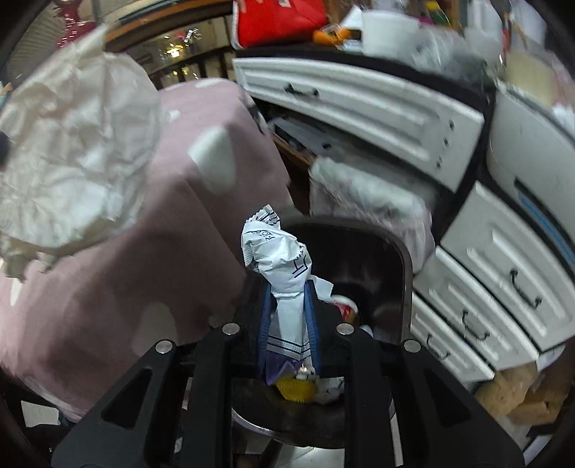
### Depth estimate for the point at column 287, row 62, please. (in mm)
Roughly 419 millimeters from the viewpoint.

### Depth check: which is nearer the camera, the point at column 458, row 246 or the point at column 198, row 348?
the point at column 198, row 348

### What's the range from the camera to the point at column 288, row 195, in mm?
321 millimeters.

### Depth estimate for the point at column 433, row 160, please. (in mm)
It's roughly 298 millimeters from the lens.

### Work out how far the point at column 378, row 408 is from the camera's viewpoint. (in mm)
It's about 40 millimeters away.

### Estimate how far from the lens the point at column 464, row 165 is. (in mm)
Around 252 millimeters.

